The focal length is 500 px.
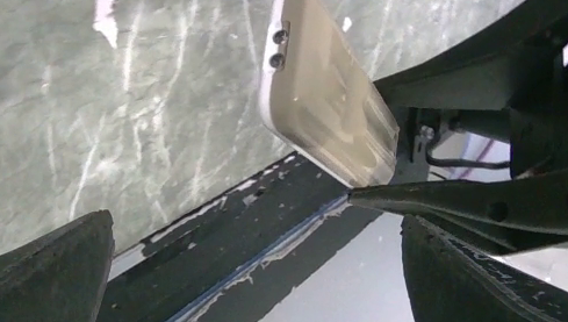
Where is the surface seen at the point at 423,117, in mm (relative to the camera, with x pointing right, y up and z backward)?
(126, 39, -457)

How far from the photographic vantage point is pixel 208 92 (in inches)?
10.43

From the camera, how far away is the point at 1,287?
0.290 ft

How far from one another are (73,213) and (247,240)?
0.13m

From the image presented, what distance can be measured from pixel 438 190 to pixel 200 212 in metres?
0.14

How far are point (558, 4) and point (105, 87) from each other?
18.3cm

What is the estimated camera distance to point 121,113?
22.9 centimetres

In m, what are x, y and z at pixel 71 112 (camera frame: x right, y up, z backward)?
(-0.090, 0.021, -0.211)

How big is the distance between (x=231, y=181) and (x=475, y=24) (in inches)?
13.32

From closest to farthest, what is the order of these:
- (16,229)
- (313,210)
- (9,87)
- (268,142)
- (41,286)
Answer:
(41,286), (9,87), (16,229), (268,142), (313,210)

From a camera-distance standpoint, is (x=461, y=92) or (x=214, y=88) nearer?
(x=461, y=92)

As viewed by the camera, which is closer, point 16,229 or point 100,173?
point 16,229

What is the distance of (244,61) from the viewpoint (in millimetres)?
277

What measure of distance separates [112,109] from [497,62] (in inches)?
6.64

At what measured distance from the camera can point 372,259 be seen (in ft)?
1.60

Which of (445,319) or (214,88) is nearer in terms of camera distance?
(445,319)

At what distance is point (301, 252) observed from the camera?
37.9cm

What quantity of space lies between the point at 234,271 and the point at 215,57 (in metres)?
0.14

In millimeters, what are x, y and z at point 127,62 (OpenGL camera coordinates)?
(-70, 44, -223)

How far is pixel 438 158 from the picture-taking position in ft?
1.76

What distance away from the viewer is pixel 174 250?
0.28 m

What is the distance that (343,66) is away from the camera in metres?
0.18

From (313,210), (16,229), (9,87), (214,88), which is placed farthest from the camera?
(313,210)
